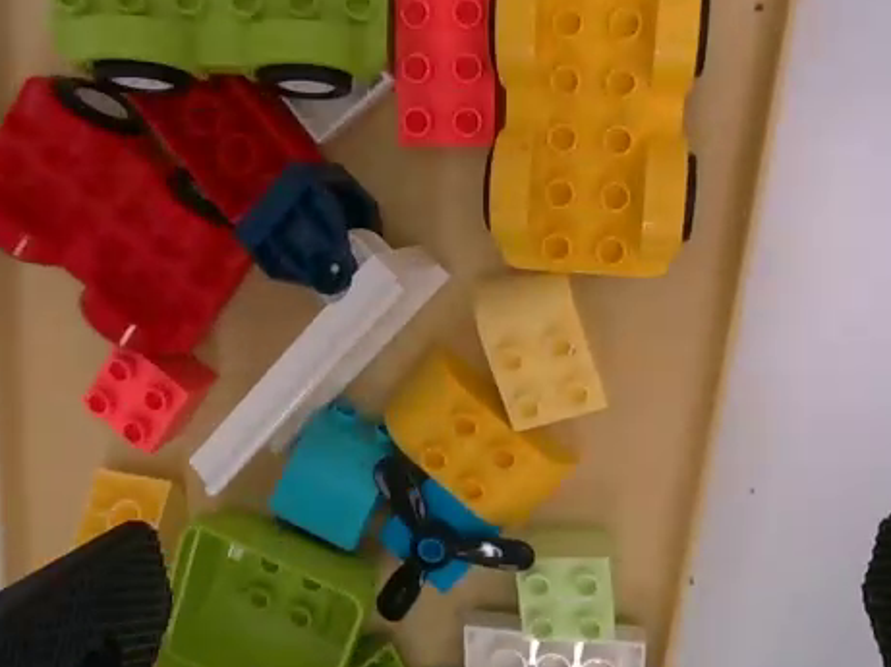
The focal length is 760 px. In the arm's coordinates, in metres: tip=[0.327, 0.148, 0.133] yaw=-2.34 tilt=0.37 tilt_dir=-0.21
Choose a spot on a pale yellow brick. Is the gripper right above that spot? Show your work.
Pale yellow brick: pixel (538, 352)
Going straight down, the gripper lands at: (615, 318)
Error right in the image ≈ -0.022 m
Error up in the image ≈ -0.007 m
Image right, in the arm's axes = (cos(yaw), sin(yaw)) = (cos(-2.34), sin(-2.34)) = (-0.696, -0.718)
Image up, in the arm's axes = (-sin(yaw), cos(yaw)) = (0.718, -0.696)
Move = error right × image right + error up × image up = -0.022 × (-0.696, -0.718) + (-0.007) × (0.718, -0.696) = (0.010, 0.021) m
Goal = tip + move = (0.327, 0.148) + (0.010, 0.021) = (0.337, 0.169) m
Length of the move = √(0.010² + 0.021²) = 0.023 m
Lined up (within 0.02 m)? 0.023 ≥ 0.02, so no
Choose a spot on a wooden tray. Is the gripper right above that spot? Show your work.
Wooden tray: pixel (673, 376)
Going straight down, the gripper lands at: (615, 318)
Error right in the image ≈ 0.020 m
Error up in the image ≈ -0.019 m
Image right, in the arm's axes = (cos(yaw), sin(yaw)) = (cos(-2.34), sin(-2.34)) = (-0.696, -0.718)
Image up, in the arm's axes = (-sin(yaw), cos(yaw)) = (0.718, -0.696)
Move = error right × image right + error up × image up = 0.020 × (-0.696, -0.718) + (-0.019) × (0.718, -0.696) = (-0.028, -0.001) m
Goal = tip + move = (0.327, 0.148) + (-0.028, -0.001) = (0.299, 0.147) m
Length of the move = √((-0.028)² + (-0.001)²) = 0.028 m
Lined up (within 0.02 m)? 0.028 ≥ 0.02, so no
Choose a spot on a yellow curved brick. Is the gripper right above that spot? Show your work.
Yellow curved brick: pixel (472, 443)
Going straight down, the gripper lands at: (615, 318)
Error right in the image ≈ -0.044 m
Error up in the image ≈ -0.040 m
Image right, in the arm's axes = (cos(yaw), sin(yaw)) = (cos(-2.34), sin(-2.34)) = (-0.696, -0.718)
Image up, in the arm's axes = (-sin(yaw), cos(yaw)) = (0.718, -0.696)
Move = error right × image right + error up × image up = -0.044 × (-0.696, -0.718) + (-0.040) × (0.718, -0.696) = (0.002, 0.059) m
Goal = tip + move = (0.327, 0.148) + (0.002, 0.059) = (0.329, 0.207) m
Length of the move = √(0.002² + 0.059²) = 0.059 m
Lined up (within 0.02 m)? 0.059 ≥ 0.02, so no
